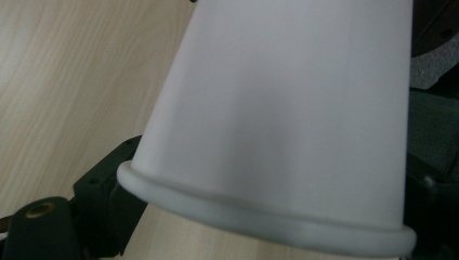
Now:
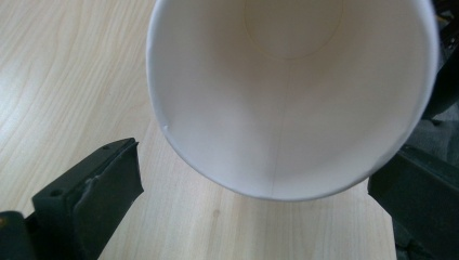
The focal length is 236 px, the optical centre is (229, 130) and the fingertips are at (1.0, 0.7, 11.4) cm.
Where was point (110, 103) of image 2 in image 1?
[108, 61]
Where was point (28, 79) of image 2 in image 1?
[18, 28]
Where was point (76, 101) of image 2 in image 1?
[70, 56]
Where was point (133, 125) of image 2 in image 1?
[132, 87]
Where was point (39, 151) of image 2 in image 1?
[33, 109]
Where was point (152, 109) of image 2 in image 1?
[152, 71]
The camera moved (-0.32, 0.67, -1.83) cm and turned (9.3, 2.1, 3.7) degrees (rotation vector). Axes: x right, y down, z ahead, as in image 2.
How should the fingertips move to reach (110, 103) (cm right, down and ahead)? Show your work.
Match in image 1: (108, 61)
Lens distortion: small, but the point shifts too little to triangulate reliably
Depth by eye ≈ 23.9 cm
Right of the camera = (x − centre x) × depth / focal length = (110 − 229) × 23.9 / 236 = -12.1 cm
Down from the camera = (y − centre y) × depth / focal length = (103 − 130) × 23.9 / 236 = -2.7 cm
From the fingertips = (right, down, depth) − fingertips = (-12.1, -2.7, 23.9) − (1.0, 0.7, 11.4) = (-13.1, -3.4, 12.5) cm
Would closing now pinch that exact spot? no
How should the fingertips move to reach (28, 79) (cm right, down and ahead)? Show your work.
Match in image 1: (18, 28)
Lens distortion: small
Corrected for the turn = (18, 28) rotated by (-9.3, -2.1, -3.7) degrees = (8, 82)
Disparity in x = 8 − 28 = -20 px
Pixels from centre = 8 − 229 = -221 px
Depth = (focal length × move right − pixels from centre × move ahead) / disparity = (236 × (-0.32) − (-221) × (-1.83)) / (-20) = (-75.52 − 404.43) / (-20) = -479.95 / (-20) = 24.0 cm
Right of the camera ≈ -20.7 cm
Down from the camera ≈ -5.2 cm
From the fingertips = (right, down, depth) − fingertips = (-20.7, -5.2, 24.0) − (1.0, 0.7, 11.4) = (-21.7, -5.9, 12.6) cm
Would closing now pinch that exact spot? no
